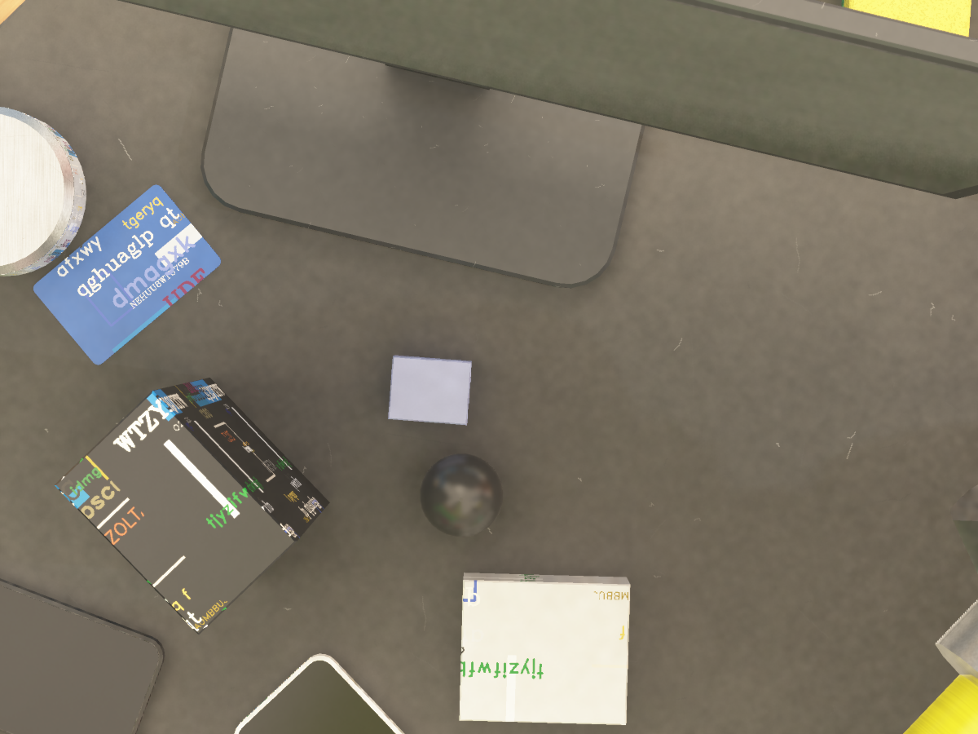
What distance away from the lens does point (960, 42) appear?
512 millimetres

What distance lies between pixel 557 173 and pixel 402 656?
265 mm

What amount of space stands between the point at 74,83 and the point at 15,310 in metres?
0.12

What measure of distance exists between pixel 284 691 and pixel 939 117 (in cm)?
47.9

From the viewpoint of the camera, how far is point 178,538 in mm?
767

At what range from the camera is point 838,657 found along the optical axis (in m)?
0.93

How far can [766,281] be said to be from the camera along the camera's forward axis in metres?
0.92

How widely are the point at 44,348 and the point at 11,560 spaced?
0.370ft

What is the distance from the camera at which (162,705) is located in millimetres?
929

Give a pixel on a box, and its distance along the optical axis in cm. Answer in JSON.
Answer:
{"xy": [544, 648], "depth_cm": 90.1}

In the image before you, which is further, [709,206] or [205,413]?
[709,206]

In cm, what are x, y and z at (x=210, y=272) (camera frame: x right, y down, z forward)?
(-14.5, -4.9, 92.1)

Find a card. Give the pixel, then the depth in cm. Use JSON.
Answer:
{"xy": [127, 275], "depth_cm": 92.1}

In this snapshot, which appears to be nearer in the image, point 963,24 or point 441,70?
point 441,70

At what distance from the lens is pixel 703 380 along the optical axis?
923 mm

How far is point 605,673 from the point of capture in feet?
2.96

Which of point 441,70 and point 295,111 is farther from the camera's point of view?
point 295,111

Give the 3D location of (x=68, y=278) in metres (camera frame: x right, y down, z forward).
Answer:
(-0.220, -0.046, 0.921)

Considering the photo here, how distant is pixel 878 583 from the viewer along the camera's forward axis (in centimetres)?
92.6
